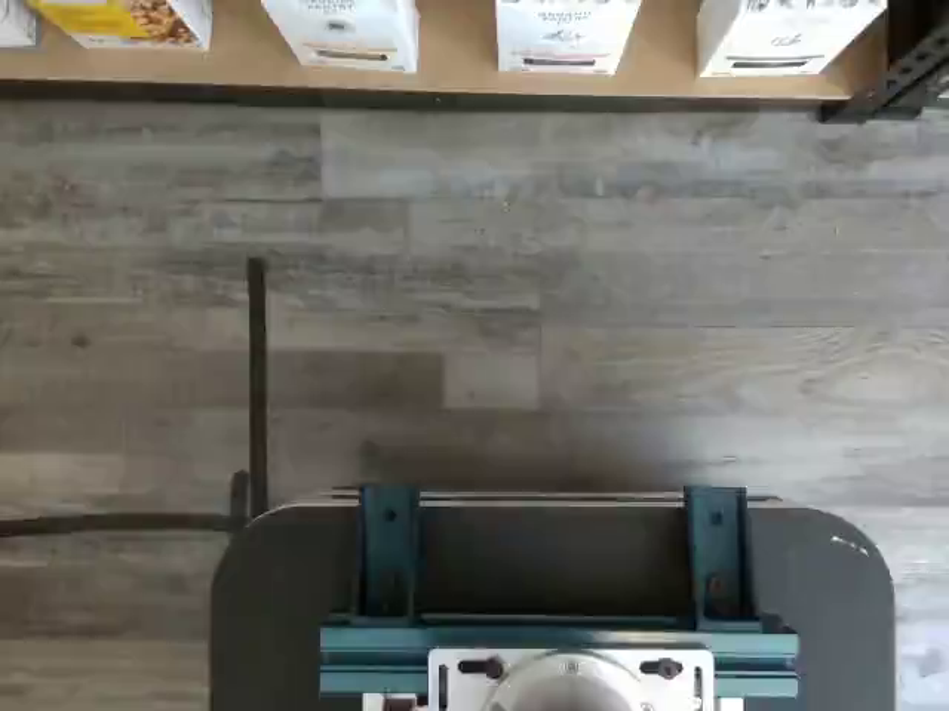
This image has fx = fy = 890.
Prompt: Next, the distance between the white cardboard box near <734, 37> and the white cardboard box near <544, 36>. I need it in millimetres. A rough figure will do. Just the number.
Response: 170

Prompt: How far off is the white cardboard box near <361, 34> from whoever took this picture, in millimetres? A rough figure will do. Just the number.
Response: 830

